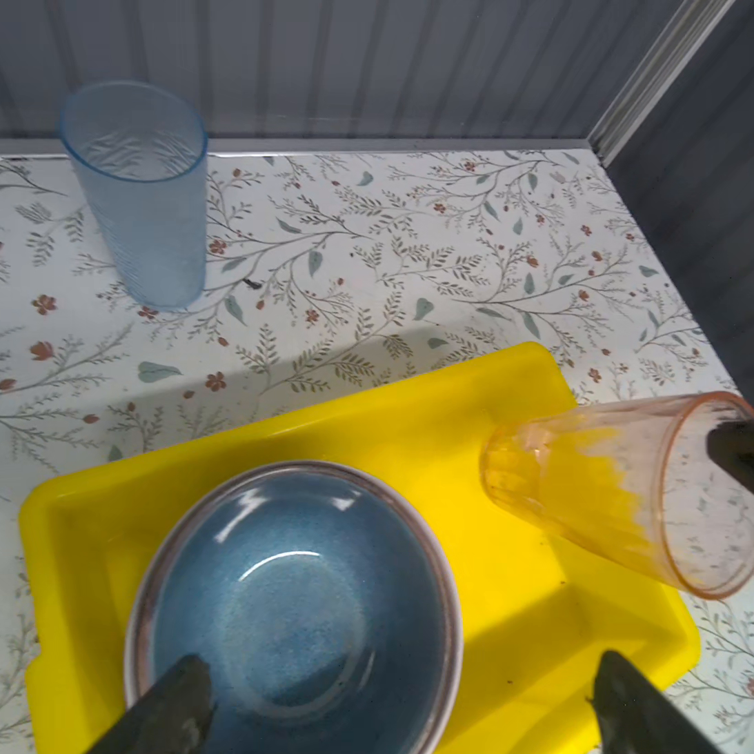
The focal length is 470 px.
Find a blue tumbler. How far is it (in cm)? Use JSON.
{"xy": [132, 130], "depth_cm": 32.4}
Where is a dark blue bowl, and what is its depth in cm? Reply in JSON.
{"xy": [297, 581], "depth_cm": 27.1}
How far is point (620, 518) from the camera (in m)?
0.21
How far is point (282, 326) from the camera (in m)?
0.43
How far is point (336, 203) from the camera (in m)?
0.51
